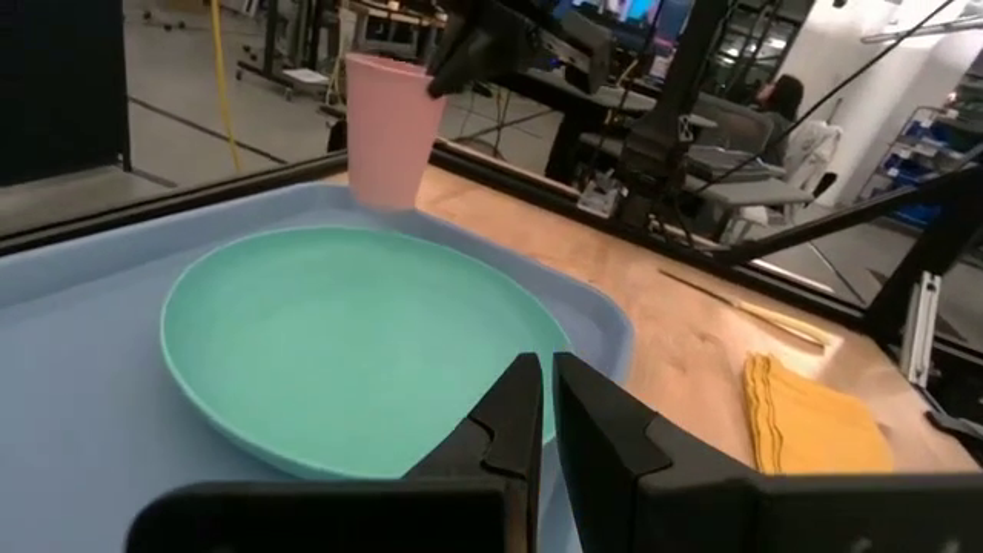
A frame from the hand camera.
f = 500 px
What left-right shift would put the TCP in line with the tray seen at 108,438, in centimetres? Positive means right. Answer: -19.9
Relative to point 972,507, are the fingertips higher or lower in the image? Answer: Higher
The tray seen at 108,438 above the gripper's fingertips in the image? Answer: No
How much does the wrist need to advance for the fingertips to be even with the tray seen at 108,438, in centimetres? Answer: 10.2
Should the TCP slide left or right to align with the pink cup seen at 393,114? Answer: left
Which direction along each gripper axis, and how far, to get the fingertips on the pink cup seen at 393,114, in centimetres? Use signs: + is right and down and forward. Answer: [-8.6, -4.7, 28.8]
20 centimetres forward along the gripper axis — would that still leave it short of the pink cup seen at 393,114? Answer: Yes
